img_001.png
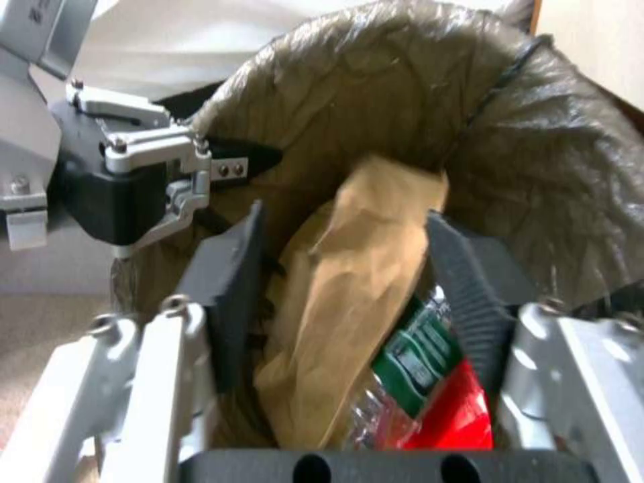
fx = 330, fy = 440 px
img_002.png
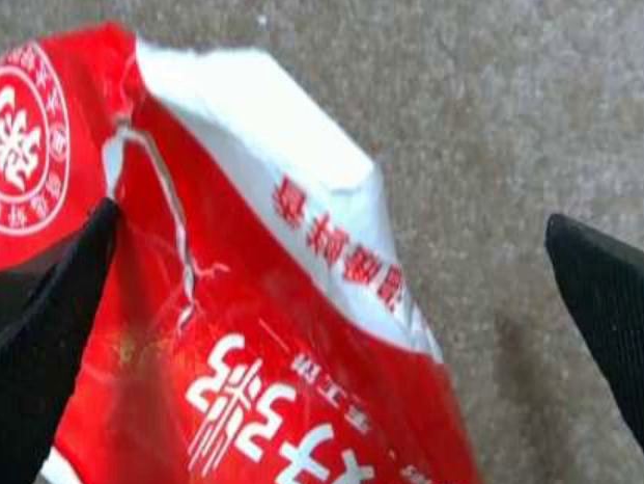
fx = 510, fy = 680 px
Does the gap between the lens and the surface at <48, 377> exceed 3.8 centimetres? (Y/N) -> Y
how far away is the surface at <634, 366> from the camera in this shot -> 9.8 centimetres
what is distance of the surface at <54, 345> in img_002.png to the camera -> 9.2 centimetres
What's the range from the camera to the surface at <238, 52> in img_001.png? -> 41.9 centimetres
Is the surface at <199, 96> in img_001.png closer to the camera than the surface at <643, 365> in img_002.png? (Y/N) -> N
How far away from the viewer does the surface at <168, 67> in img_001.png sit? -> 40.8 centimetres
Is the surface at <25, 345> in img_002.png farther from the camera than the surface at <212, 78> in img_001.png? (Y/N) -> N
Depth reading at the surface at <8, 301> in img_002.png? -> 8.4 centimetres
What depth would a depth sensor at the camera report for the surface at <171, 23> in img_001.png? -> 37.8 centimetres
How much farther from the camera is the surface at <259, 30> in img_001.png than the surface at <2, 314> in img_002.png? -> 33.1 centimetres
